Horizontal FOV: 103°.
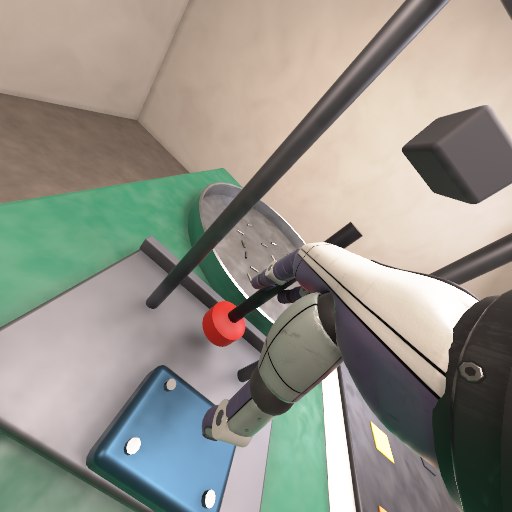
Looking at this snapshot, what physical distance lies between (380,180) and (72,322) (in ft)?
7.68

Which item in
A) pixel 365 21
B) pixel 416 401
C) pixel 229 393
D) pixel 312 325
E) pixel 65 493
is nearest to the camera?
pixel 416 401

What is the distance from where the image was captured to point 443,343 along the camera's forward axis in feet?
0.15

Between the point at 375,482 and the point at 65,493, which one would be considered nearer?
the point at 65,493

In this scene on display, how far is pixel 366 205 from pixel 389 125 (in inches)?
27.05

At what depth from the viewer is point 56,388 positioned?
0.17 m

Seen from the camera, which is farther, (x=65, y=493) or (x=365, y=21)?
(x=365, y=21)

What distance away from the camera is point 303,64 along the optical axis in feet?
5.53

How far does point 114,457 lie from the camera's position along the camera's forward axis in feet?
0.49

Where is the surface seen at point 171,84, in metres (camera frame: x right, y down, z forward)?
(-0.825, -1.675, 1.966)

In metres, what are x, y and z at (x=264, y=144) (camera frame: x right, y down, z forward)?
(0.085, -1.115, 2.013)

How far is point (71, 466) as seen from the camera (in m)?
0.16

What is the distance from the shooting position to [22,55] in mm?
1174

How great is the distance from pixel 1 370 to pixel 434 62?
8.442 ft

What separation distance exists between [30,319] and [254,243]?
1.628 feet

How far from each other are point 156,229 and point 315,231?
209.7 cm

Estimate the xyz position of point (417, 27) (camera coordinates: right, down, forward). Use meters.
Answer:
(0.090, -0.127, 0.112)

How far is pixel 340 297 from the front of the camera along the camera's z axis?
72 millimetres

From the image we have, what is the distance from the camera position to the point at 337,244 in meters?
0.17

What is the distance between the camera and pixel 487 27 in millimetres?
1389

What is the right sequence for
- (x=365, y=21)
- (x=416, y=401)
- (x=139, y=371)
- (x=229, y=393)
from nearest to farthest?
(x=416, y=401) → (x=139, y=371) → (x=229, y=393) → (x=365, y=21)

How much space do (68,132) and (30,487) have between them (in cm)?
198.8

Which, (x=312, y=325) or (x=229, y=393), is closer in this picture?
(x=312, y=325)
